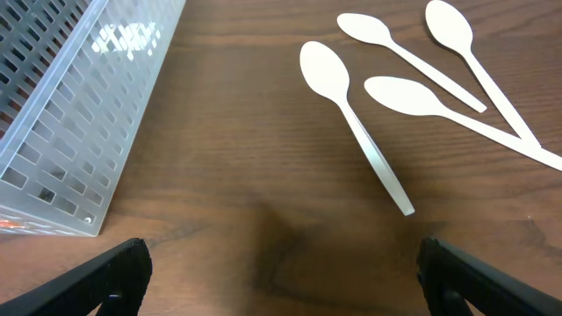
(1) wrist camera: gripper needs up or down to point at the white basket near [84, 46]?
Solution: Up
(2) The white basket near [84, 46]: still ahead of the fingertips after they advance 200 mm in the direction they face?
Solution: No
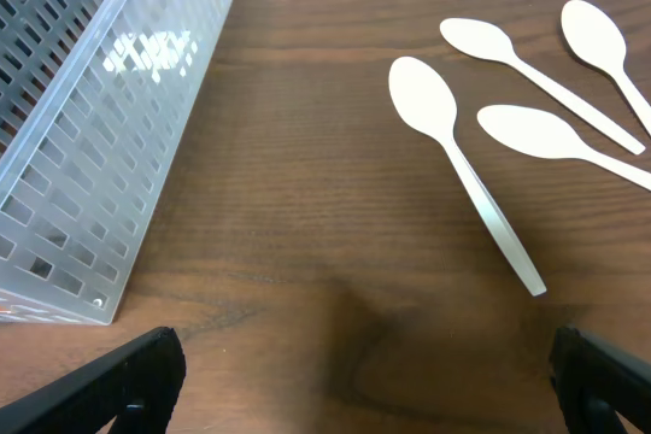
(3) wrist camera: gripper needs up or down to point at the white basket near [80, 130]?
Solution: Up
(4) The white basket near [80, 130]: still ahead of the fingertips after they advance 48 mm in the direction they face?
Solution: Yes
